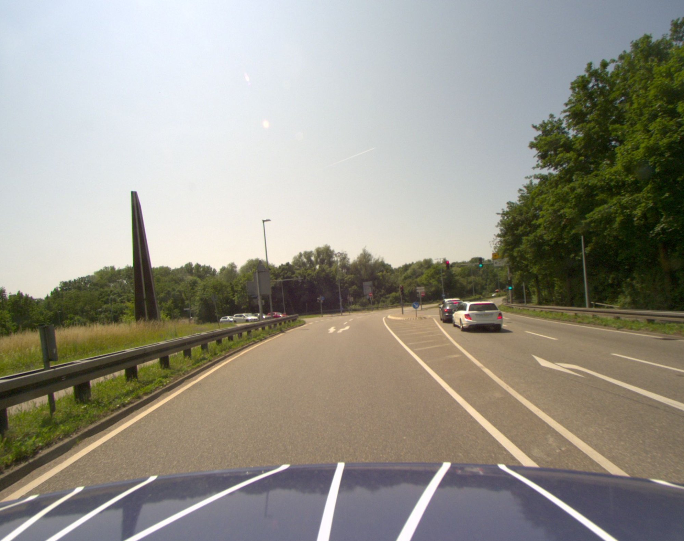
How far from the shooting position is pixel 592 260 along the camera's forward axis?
23308mm

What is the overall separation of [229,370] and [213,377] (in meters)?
0.82

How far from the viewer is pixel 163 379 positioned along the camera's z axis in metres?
6.70

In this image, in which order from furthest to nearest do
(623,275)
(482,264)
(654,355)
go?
(482,264)
(623,275)
(654,355)

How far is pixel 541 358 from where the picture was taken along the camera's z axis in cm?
800

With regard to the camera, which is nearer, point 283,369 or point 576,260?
point 283,369

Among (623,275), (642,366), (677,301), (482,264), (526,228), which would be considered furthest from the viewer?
(482,264)

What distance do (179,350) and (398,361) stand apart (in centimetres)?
563

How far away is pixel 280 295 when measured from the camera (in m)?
74.4

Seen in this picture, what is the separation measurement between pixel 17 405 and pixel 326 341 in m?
11.1

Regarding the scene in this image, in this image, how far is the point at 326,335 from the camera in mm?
16870

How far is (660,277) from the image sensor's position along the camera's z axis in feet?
53.3

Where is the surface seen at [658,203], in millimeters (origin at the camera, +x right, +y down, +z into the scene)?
(11526, -2371, 11813)

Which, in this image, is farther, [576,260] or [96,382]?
[576,260]

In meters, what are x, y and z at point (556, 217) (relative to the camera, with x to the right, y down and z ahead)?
(13.76, -3.29, 20.66)

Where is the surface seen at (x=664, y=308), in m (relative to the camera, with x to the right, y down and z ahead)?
(16.59, 2.00, 16.05)

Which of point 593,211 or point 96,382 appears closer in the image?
point 96,382

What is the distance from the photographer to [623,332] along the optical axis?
12.5m

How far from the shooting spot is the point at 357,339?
45.7 ft

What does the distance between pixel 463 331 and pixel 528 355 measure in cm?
599

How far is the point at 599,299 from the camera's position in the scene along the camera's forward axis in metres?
22.1

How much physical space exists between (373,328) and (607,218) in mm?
12565

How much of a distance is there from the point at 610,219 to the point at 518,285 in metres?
44.0
